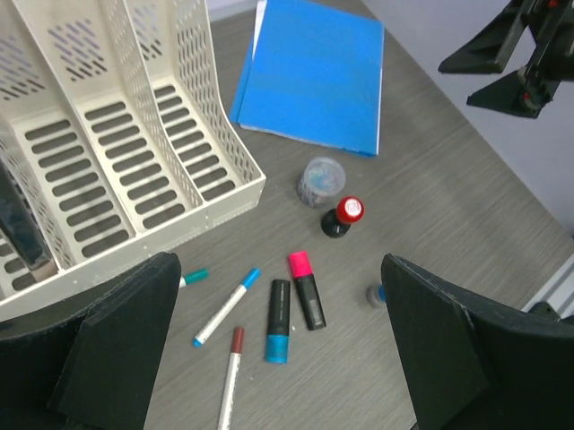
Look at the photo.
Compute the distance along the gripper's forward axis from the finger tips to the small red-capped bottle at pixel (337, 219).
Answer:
23.3 cm.
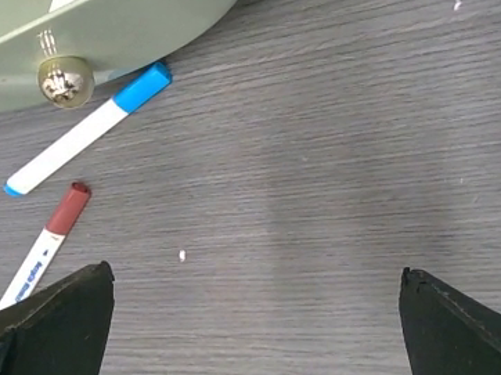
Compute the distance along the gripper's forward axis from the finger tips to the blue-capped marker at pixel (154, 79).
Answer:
14.3 cm.
